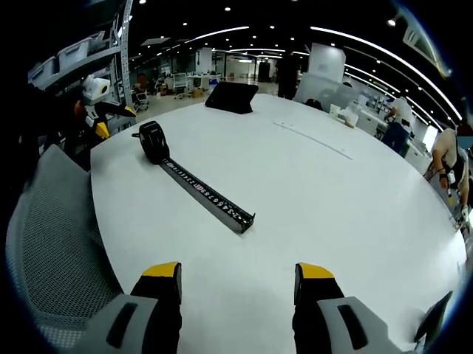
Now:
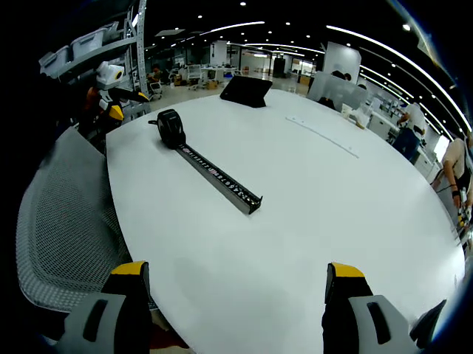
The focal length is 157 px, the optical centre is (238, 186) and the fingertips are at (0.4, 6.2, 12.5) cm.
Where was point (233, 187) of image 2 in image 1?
[222, 205]
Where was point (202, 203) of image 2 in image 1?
[190, 223]
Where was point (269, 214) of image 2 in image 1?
[263, 232]
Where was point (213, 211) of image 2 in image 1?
[202, 232]
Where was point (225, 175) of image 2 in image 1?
[213, 191]
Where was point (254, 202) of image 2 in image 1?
[247, 220]
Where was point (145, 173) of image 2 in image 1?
[129, 192]
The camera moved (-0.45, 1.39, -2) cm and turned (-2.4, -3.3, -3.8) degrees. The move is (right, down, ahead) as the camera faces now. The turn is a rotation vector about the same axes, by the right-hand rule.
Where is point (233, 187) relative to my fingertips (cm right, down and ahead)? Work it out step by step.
Same point in image 1: (222, 205)
Lens distortion: small
Without the rotation = (222, 205) rotated by (2.4, 3.3, 3.8) degrees = (230, 197)
Parallax in y = 197 - 187 = 10 px
Pixels from centre = 197 - 186 = 11 px
Depth = (focal length · move down - pixels from centre · move ahead) / parallax = (157 · 1.39 - 11 · (-2)) / 10 = (218.23 - (-22)) / 10 = 240.23 / 10 = 24.0 cm
Right of the camera = (x - centre x) · depth / focal length = (233 - 238) · 24.0 / 157 = -0.8 cm
Down from the camera = (y - centre y) · depth / focal length = (187 - 186) · 24.0 / 157 = 0.2 cm
Offset = (right, down, depth) - fingertips = (-0.8, 0.2, 24.0) - (0.4, 6.2, 12.5) = (-1.2, -6.0, 11.5) cm
Would the fingertips close on that exact spot? no
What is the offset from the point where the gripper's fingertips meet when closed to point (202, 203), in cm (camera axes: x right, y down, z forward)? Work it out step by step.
Same point in image 1: (190, 223)
Lens distortion: too large to triangulate
Depth ≈ 23.3 cm
Right of the camera = (x - centre x) · depth / focal length = (202 - 238) · 23.3 / 157 = -5.3 cm
Down from the camera = (y - centre y) · depth / focal length = (203 - 186) · 23.3 / 157 = 2.5 cm
Offset = (right, down, depth) - fingertips = (-5.3, 2.5, 23.3) - (0.4, 6.2, 12.5) = (-5.7, -3.7, 10.8) cm
Would the fingertips close on that exact spot? no
